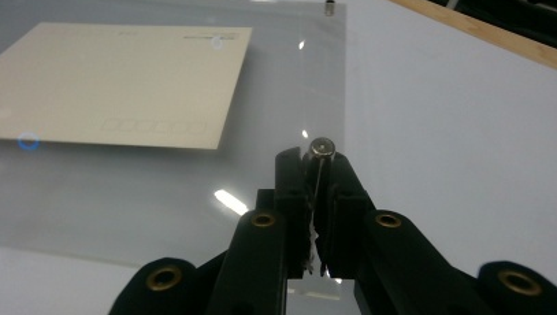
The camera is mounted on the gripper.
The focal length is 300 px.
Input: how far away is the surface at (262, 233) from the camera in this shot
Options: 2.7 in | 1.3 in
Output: 2.7 in
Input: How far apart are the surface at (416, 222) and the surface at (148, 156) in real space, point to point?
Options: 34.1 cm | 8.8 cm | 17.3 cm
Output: 17.3 cm
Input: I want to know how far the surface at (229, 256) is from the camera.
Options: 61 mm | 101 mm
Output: 61 mm
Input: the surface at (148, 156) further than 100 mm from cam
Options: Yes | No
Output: Yes
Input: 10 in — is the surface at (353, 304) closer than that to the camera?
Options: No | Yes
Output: Yes
